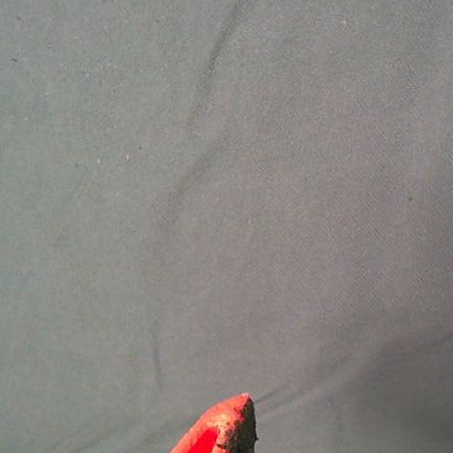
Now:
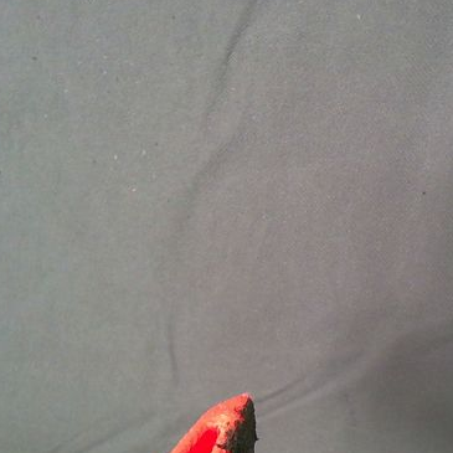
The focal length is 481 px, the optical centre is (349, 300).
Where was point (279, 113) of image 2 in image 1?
[265, 118]
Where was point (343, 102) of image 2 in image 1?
[328, 107]
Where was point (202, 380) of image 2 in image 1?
[187, 386]
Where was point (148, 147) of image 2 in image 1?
[131, 151]
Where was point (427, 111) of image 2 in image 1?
[413, 117]
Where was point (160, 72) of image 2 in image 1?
[144, 76]
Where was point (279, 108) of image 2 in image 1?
[265, 113]
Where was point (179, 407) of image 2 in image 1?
[164, 413]
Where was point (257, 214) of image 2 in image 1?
[242, 219]
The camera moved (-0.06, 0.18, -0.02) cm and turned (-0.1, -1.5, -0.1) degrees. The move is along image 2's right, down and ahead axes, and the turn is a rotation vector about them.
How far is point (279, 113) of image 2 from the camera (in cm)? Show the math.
Same point in image 1: (265, 118)
Lens distortion: small
Without the rotation = (265, 118) rotated by (0.1, 1.5, 0.1) degrees = (278, 118)
Shift in y = 118 - 113 = 5 px, too small to triangulate
Depth by eye ≈ 16.9 cm
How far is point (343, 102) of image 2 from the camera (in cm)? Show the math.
Same point in image 1: (328, 107)
Lens distortion: small
Without the rotation = (328, 107) rotated by (0.1, 1.5, 0.1) degrees = (341, 106)
Shift in y = 106 - 102 = 4 px, too small to triangulate
Depth by eye ≈ 16.6 cm
